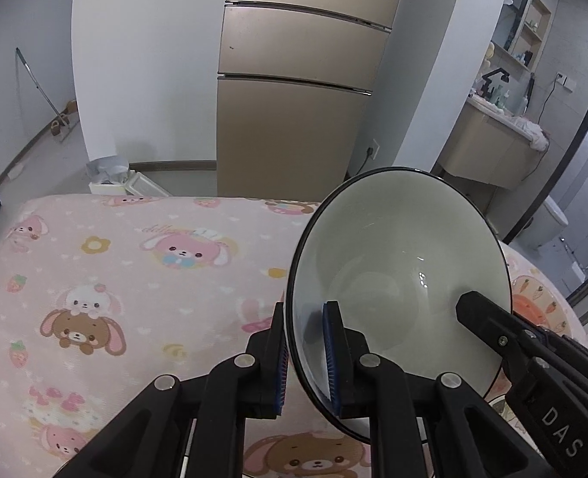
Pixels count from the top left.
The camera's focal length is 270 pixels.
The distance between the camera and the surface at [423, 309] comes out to 139 millimeters.
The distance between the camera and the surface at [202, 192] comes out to 1387 millimeters.
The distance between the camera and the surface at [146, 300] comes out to 193 millimeters.
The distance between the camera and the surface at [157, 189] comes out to 1249 millimeters.
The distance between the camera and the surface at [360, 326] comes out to 135 millimeters.
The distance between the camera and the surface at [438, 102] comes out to 885 millimeters.
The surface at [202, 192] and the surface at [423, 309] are 1407 millimeters apart.
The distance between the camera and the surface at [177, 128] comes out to 1296 millimeters.
